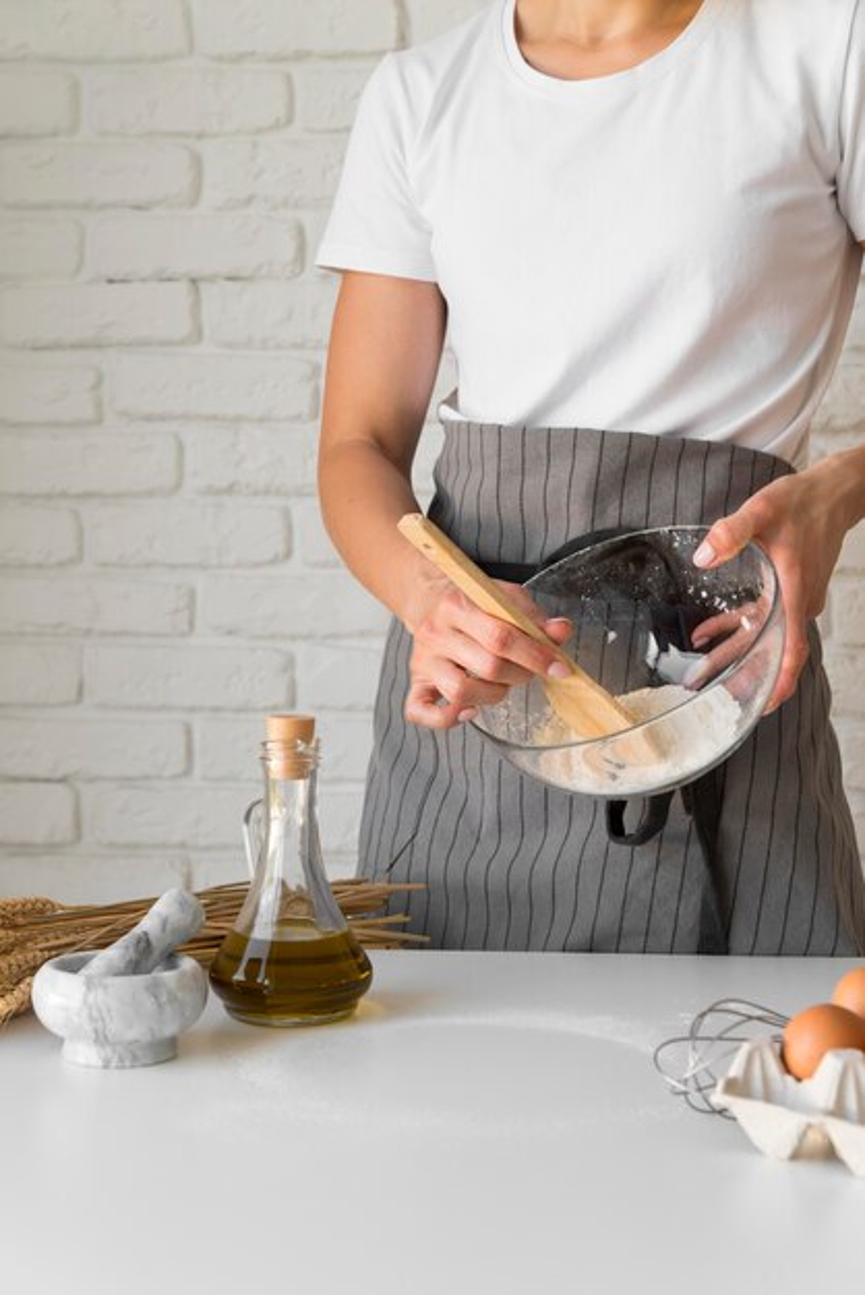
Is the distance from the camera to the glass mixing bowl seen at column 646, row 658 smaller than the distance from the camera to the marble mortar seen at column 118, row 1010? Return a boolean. False
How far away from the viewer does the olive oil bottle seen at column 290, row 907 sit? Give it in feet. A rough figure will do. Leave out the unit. 6
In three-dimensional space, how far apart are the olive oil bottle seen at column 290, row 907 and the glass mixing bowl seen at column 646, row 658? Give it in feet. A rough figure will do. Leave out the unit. 1
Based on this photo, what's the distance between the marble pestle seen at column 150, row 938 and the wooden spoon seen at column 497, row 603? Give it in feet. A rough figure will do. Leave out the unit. 1
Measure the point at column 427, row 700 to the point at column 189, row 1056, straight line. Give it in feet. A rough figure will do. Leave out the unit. 1
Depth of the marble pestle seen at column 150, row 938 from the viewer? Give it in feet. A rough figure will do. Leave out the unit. 6
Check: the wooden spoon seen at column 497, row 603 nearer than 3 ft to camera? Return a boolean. False
